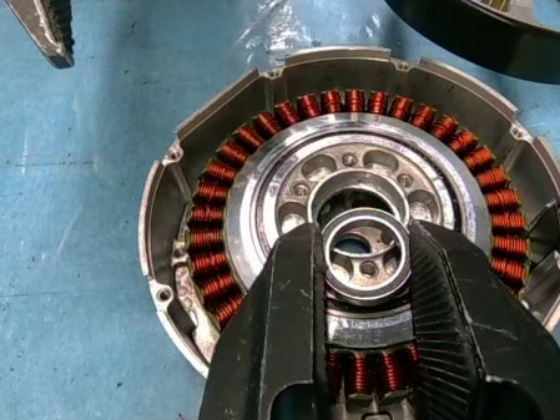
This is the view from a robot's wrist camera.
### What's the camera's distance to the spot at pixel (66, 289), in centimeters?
Roughly 13.6 centimeters

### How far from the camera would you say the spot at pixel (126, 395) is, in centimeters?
Roughly 12.3 centimeters

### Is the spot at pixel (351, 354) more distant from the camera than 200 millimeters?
No

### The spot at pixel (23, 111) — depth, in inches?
Roughly 6.6 inches

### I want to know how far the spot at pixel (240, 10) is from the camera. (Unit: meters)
Roughly 0.187 meters

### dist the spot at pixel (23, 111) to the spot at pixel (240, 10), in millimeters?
Roughly 85 millimeters

